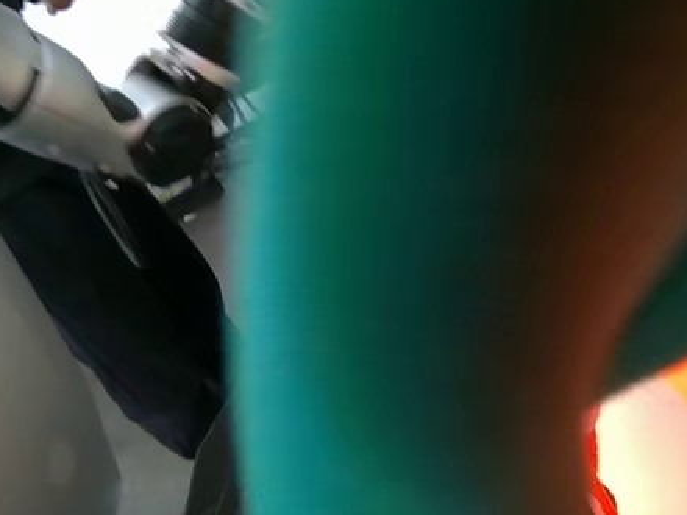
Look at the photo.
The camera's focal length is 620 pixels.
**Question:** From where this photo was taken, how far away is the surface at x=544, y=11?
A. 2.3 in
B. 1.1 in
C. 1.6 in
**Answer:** C

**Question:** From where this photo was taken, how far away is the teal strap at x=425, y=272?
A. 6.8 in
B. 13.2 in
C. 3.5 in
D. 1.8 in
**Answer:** D

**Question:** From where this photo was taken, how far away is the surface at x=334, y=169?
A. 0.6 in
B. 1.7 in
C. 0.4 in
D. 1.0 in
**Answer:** B

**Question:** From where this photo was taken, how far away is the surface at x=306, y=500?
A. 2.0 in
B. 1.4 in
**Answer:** A

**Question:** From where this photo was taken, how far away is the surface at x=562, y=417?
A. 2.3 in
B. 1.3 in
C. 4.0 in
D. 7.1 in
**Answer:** A

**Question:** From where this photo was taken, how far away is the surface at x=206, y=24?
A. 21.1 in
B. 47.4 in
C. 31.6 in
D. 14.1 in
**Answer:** D

